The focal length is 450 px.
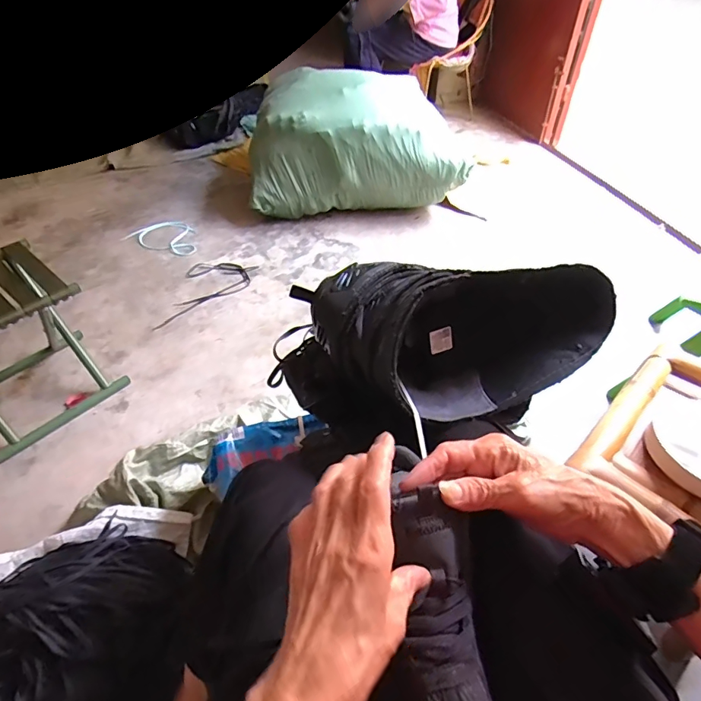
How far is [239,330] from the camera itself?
125.6 centimetres

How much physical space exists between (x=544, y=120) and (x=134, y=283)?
1930 mm

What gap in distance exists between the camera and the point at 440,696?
0.971 ft

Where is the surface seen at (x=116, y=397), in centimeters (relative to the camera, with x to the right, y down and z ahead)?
(-55.8, 11.2, 108.5)

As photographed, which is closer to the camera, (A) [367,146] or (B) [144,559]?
(B) [144,559]

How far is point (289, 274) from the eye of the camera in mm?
1447

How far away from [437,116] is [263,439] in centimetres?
127.3

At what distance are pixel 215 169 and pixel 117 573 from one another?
178.3cm

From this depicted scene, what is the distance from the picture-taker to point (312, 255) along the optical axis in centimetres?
152.4

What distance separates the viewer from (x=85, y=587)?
0.660 metres

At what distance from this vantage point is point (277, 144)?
1.490 meters

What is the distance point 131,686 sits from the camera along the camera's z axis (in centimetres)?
62.1

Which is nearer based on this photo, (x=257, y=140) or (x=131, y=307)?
(x=131, y=307)

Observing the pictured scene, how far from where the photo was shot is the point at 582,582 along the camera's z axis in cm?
33.5

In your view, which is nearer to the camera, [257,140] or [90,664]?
[90,664]

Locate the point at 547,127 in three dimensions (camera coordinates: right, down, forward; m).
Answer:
(0.914, -1.038, 2.113)

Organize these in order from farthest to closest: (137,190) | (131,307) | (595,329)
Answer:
(137,190), (131,307), (595,329)

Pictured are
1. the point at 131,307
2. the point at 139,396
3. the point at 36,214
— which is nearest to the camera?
the point at 139,396

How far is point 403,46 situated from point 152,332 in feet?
5.600

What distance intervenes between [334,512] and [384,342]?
0.182m

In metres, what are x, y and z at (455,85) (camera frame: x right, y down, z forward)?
(0.566, -1.425, 2.443)

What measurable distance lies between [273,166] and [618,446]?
132.2cm

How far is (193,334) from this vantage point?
4.050ft
